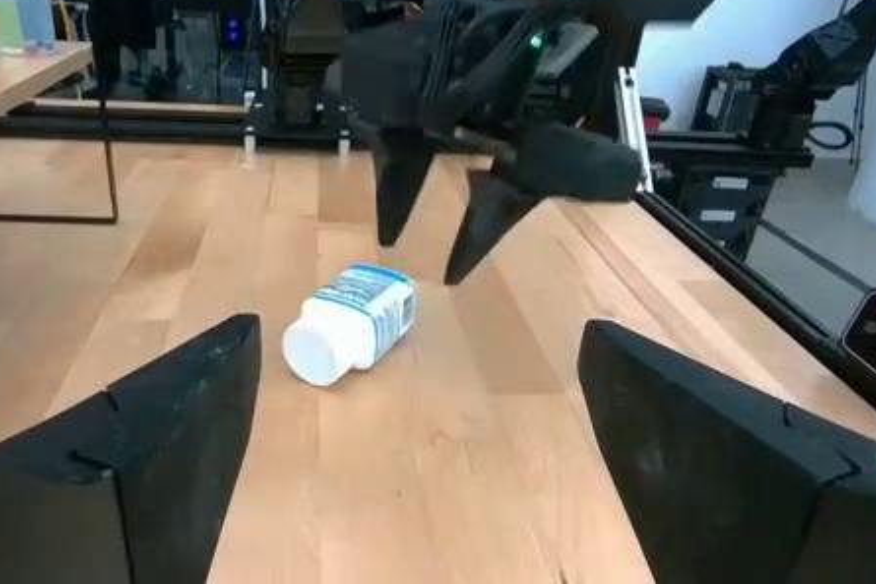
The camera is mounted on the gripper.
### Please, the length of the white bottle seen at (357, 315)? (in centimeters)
8

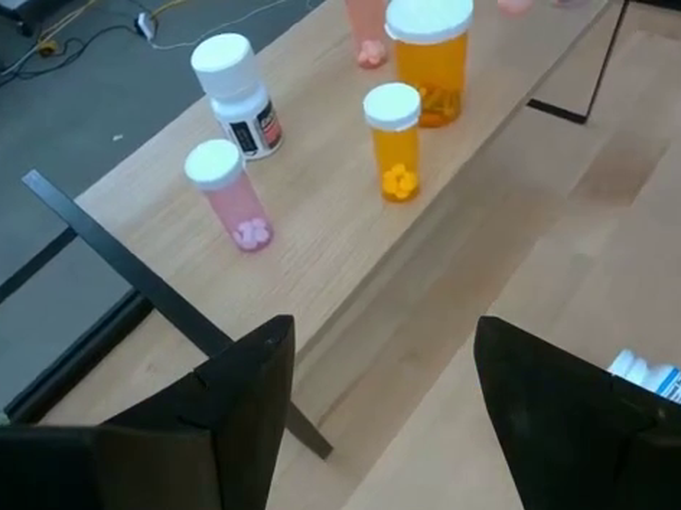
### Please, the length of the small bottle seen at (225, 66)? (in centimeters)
7

